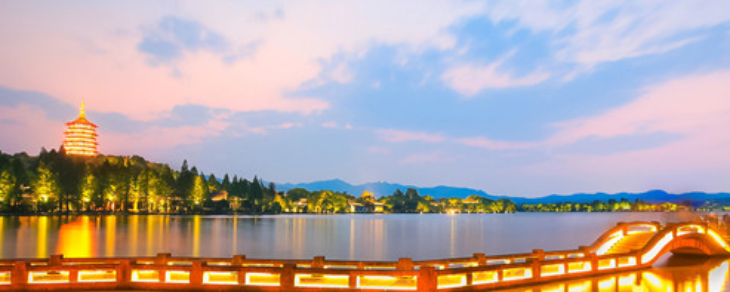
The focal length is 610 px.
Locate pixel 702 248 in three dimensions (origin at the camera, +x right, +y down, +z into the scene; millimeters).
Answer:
(16143, 4902, 27471)

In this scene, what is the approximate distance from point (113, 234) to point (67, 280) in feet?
175

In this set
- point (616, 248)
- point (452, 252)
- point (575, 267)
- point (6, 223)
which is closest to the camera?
point (575, 267)

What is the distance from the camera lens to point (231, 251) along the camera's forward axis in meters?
52.0

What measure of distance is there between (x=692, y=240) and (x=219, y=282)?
2105 centimetres

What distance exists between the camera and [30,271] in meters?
18.1

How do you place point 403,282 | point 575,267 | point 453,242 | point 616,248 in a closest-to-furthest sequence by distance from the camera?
1. point 403,282
2. point 575,267
3. point 616,248
4. point 453,242

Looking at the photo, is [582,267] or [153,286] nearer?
[153,286]

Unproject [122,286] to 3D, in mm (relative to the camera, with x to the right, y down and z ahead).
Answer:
(-6742, 3980, 18159)

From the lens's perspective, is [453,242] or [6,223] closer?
[453,242]

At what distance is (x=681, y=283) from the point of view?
1999 cm

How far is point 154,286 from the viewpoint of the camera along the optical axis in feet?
59.4

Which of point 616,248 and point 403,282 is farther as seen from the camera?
point 616,248

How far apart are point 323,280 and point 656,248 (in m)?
15.3

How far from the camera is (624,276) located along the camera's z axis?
22044mm

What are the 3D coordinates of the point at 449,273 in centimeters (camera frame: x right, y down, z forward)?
(242, 361, 1708)

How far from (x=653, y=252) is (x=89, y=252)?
124 ft

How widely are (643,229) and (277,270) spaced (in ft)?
58.2

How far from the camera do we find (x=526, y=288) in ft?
61.5

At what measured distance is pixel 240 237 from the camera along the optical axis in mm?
70797

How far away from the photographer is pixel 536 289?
60.8 ft

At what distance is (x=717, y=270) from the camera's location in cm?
2423

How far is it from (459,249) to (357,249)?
9775mm
